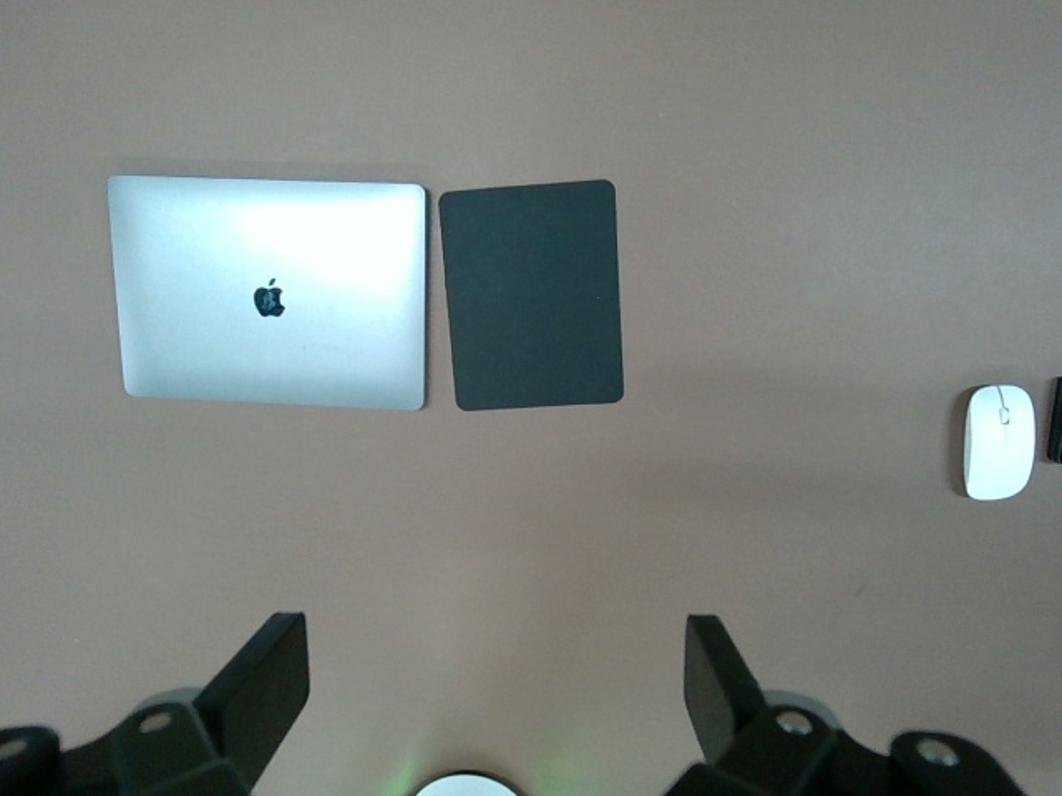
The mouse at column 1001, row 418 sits 0.59 m from the camera.
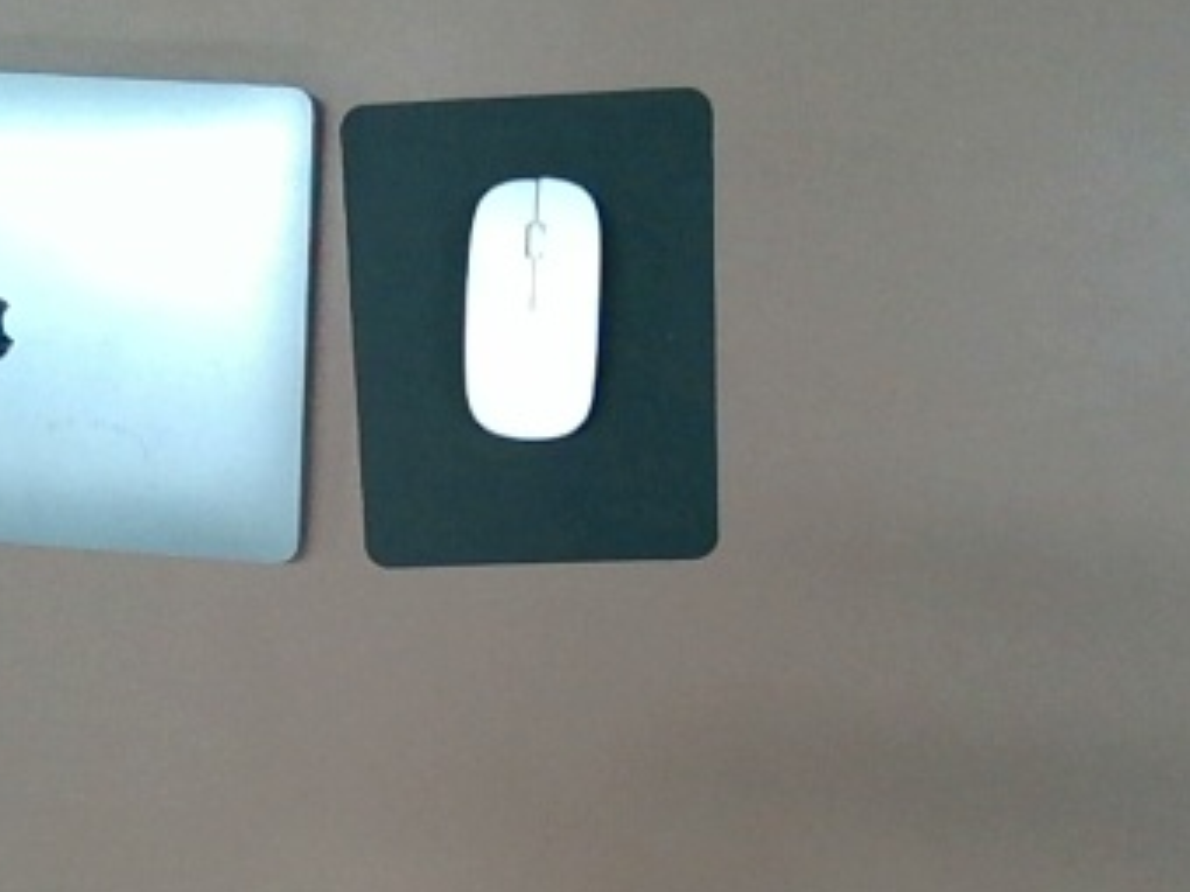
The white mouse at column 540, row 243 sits 0.59 m from the camera.
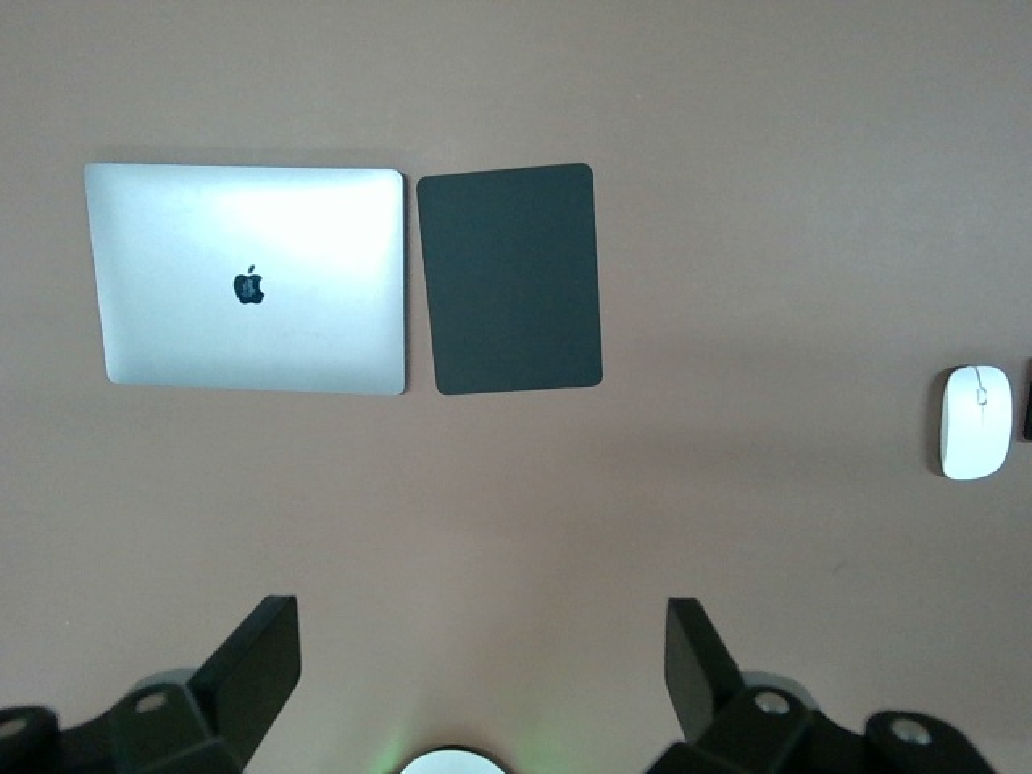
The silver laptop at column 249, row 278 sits 0.60 m from the camera.
